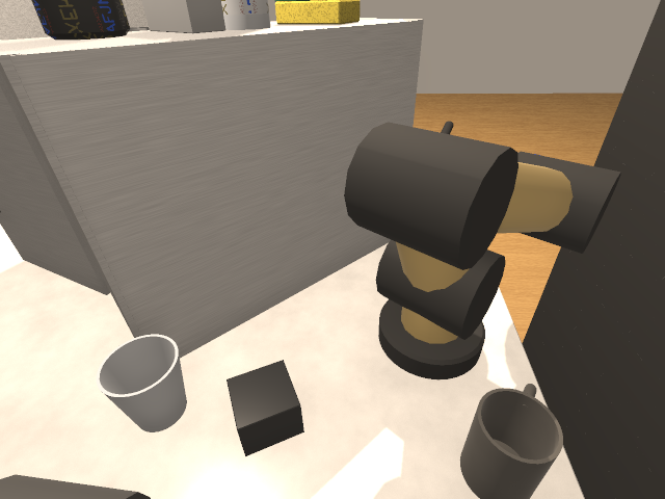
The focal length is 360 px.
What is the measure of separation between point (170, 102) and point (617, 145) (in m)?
0.882

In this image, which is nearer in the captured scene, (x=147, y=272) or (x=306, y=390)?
(x=147, y=272)

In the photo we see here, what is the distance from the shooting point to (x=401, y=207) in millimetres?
285

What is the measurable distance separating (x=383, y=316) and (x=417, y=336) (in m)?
0.053

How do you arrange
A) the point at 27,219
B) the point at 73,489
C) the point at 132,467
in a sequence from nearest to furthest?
the point at 73,489 → the point at 132,467 → the point at 27,219

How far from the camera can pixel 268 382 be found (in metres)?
0.381

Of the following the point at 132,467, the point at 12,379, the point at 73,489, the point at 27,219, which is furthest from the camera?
the point at 27,219

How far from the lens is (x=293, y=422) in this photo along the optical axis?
0.369 meters

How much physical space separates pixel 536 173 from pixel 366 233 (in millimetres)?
298

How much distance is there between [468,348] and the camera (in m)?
0.430

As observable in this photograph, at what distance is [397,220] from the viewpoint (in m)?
0.293

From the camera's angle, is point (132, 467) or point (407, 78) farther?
point (407, 78)

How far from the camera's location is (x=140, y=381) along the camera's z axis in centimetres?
41.1

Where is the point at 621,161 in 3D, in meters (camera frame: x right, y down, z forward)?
(0.607, -0.184, 0.759)

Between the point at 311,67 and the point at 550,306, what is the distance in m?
0.967

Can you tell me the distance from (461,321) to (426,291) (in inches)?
1.81

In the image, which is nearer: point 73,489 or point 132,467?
point 73,489

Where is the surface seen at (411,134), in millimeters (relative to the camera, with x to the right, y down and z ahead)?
(65, -95, 298)

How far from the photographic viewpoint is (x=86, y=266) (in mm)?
550

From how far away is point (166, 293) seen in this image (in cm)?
42.0

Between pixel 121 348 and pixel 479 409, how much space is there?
0.361 m

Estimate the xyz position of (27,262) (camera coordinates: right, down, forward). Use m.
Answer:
(-0.555, 0.024, 0.659)

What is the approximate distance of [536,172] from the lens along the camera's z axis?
14.76 inches
